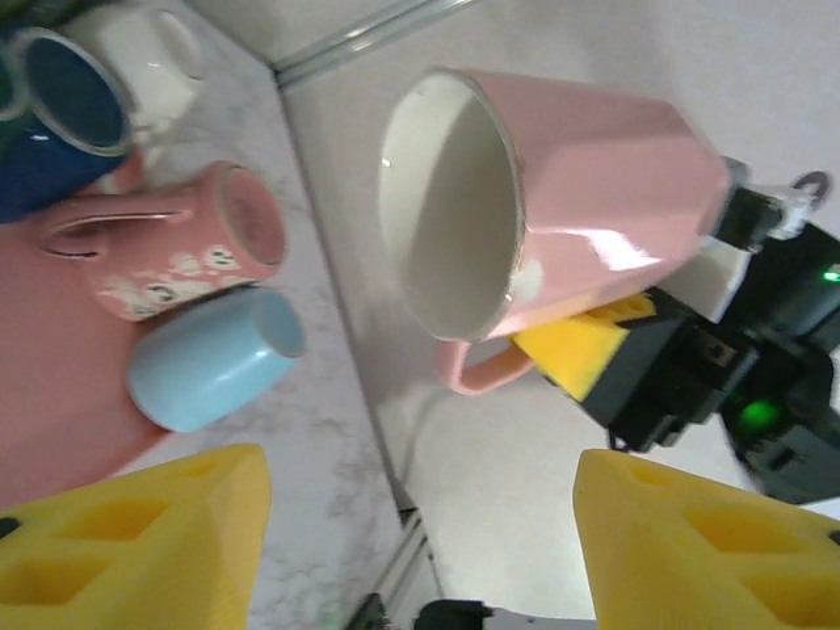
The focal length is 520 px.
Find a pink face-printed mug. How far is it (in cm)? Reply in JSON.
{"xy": [155, 250], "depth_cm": 32.9}
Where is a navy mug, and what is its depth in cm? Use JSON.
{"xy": [74, 138], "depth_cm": 26.9}
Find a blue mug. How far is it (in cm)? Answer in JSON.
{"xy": [211, 360], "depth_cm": 34.0}
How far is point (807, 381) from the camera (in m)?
0.287
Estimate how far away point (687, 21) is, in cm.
67.8
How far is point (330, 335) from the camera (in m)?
0.694
